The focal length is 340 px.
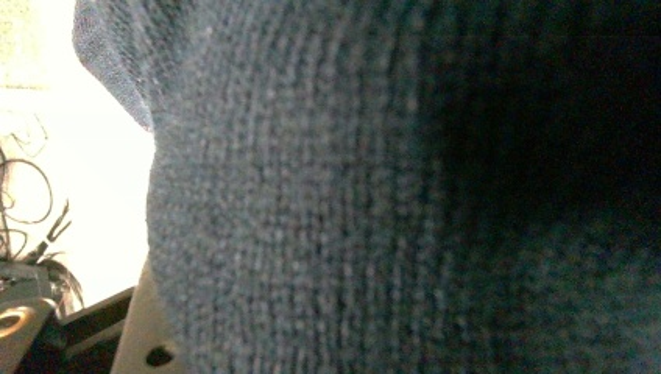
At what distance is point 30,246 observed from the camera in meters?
1.261

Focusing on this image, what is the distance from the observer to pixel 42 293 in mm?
1211

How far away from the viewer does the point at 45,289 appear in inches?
48.07

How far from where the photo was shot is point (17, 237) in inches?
50.37

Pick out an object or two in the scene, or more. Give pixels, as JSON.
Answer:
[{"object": "dark knit cloth", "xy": [351, 194]}]

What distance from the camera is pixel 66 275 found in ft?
4.170

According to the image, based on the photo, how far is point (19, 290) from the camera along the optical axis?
1194 mm

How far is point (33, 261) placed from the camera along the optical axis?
1259mm
